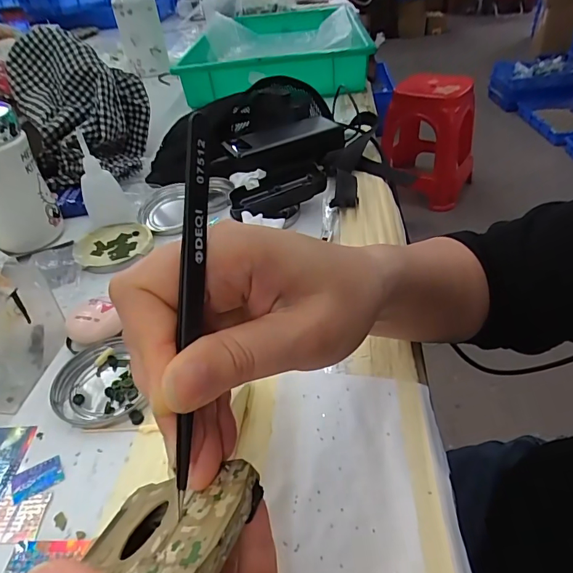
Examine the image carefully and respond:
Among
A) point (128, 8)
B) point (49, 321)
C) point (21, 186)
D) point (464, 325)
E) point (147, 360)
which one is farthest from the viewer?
point (128, 8)

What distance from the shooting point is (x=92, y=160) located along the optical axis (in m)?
0.459

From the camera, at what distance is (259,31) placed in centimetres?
114.3

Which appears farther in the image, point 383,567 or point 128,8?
point 128,8

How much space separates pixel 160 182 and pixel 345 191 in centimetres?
23.7

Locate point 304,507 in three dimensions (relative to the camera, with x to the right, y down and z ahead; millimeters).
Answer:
(10, 126, 247)

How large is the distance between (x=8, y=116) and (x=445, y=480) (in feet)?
1.604

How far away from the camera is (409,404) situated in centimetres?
29.3

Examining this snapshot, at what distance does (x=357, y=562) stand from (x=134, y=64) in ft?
3.744

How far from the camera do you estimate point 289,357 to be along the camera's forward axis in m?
0.152

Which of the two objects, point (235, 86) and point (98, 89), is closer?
point (98, 89)

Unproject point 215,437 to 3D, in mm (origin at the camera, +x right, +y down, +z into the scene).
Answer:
(-26, 56, 161)

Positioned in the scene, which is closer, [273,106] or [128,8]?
[273,106]

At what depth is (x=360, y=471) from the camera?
0.261 meters

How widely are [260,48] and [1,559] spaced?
126.2 cm

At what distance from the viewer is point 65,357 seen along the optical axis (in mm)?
344

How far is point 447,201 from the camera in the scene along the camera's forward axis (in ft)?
6.407

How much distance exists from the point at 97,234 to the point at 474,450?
18.56 inches

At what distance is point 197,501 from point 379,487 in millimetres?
139

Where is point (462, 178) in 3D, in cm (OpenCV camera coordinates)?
(79.2, -48.4, 194.4)

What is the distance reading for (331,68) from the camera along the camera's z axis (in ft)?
2.439

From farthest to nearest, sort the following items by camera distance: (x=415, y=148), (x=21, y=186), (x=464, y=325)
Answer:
(x=415, y=148)
(x=21, y=186)
(x=464, y=325)

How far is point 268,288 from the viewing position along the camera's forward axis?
0.158m
